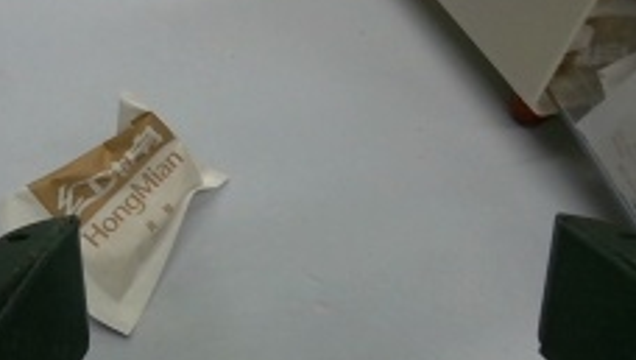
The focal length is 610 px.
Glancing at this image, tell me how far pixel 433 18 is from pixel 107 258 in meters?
0.192

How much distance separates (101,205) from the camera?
0.169 metres

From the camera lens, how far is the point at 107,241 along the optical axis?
16.6 cm

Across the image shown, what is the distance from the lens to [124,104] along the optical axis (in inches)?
7.63

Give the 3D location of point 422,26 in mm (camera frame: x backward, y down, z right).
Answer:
(-281, -69, 46)

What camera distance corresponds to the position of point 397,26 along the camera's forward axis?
0.278 m

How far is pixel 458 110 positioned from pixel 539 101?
33 millimetres

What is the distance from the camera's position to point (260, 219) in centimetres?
19.3

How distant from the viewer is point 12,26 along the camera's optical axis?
240 millimetres

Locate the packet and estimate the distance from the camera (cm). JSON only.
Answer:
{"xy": [115, 205], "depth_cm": 17.1}

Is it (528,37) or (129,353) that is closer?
(129,353)

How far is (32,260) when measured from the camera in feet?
0.253

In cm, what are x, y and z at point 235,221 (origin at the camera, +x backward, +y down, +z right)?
(-19.0, 1.3, -2.6)

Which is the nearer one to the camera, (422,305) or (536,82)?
(422,305)

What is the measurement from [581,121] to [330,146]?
8.4cm

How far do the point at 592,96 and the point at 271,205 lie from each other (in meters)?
0.110

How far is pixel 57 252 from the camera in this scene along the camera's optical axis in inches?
3.23

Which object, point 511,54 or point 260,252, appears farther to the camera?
point 511,54
